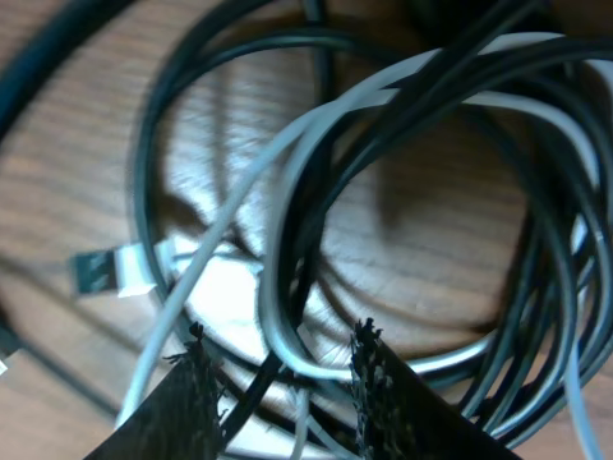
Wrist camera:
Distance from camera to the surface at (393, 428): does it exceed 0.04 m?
yes
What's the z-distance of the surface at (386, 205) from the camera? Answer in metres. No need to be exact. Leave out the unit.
0.11
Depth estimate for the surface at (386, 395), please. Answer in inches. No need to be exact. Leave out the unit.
3
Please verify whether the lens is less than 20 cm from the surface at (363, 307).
yes
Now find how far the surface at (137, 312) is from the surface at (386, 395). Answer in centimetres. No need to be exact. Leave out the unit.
9
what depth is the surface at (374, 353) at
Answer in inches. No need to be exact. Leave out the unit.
3
